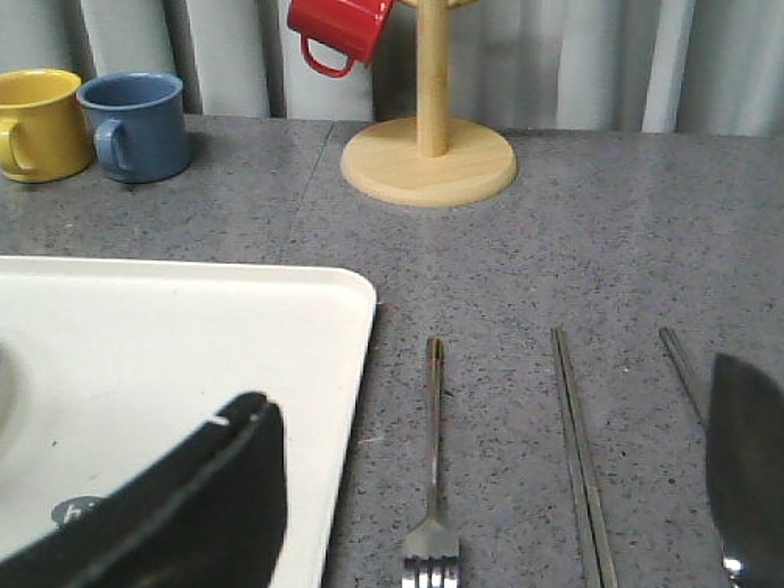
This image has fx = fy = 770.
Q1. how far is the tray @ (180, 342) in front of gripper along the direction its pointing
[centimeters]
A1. about 30.1 cm

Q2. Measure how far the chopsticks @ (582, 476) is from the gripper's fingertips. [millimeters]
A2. about 286 mm

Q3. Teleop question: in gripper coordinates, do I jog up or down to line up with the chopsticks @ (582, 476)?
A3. down

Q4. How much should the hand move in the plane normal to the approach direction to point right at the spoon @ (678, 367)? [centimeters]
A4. right 10.8 cm and down 16.3 cm

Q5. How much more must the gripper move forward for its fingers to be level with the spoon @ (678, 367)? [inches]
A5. about 11.8 in

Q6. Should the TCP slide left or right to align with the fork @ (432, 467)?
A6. left

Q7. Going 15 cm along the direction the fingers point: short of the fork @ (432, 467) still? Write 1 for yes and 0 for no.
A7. 1

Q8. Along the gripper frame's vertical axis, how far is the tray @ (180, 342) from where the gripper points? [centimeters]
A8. down 14.8 cm

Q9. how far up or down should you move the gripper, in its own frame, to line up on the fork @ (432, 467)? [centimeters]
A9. down 17.4 cm

